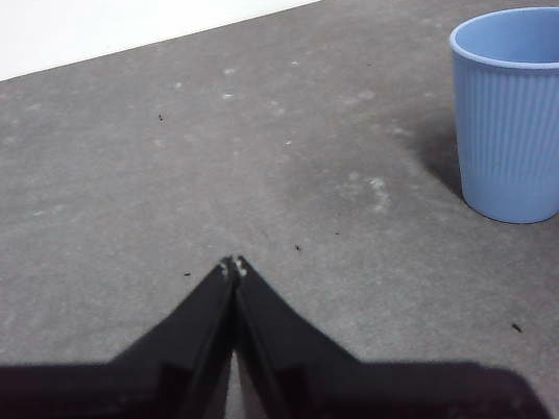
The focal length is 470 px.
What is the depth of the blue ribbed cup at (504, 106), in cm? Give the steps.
Actual size ≈ 12.4 cm
Edges: (504, 10), (504, 220)
Apparent size = 220 − 10 = 210 px
Distance = focal length × actual size ÷ apparent size = 470 × 12.4 ÷ 210 = 27.8 cm
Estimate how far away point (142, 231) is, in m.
0.346
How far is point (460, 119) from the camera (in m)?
0.277
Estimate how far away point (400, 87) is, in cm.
46.0
